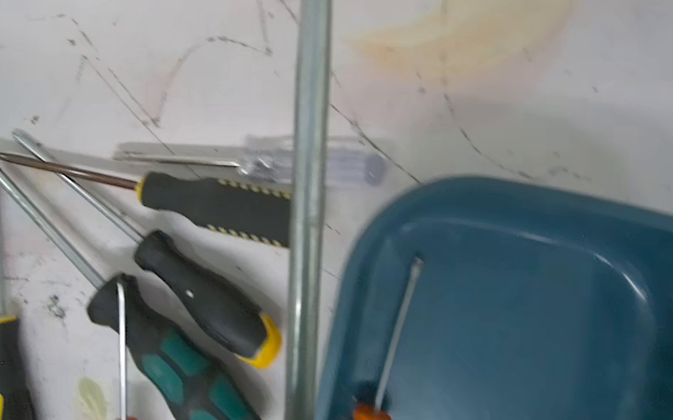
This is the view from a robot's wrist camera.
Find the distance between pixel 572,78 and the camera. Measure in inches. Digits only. 10
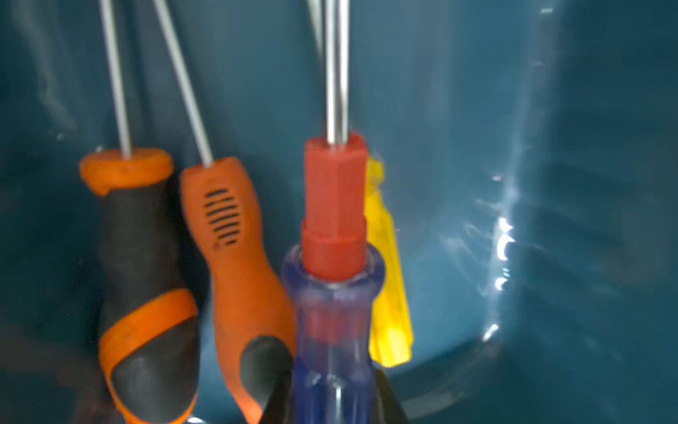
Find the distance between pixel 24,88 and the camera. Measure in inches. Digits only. 3
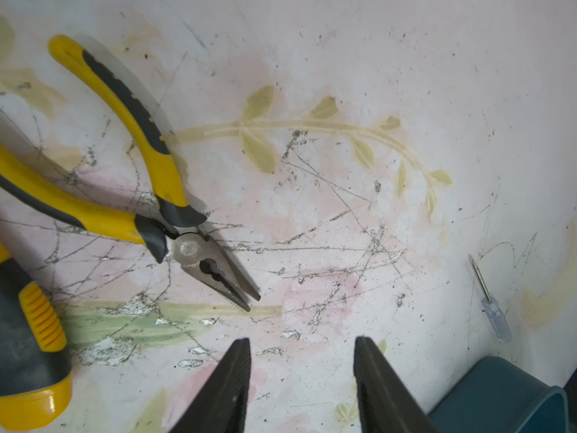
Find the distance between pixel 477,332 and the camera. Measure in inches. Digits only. 12
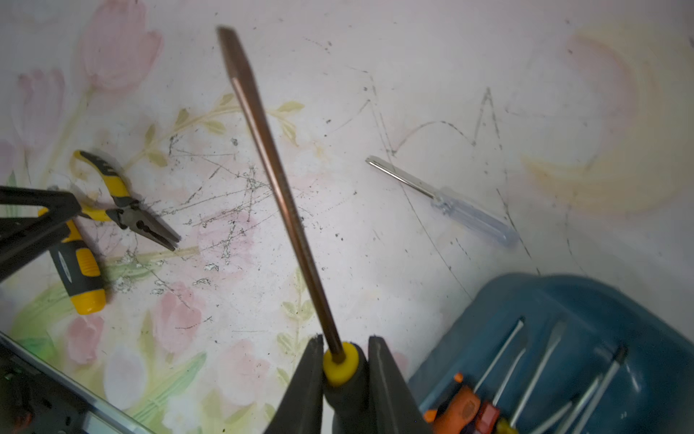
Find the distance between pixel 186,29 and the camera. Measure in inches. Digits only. 11
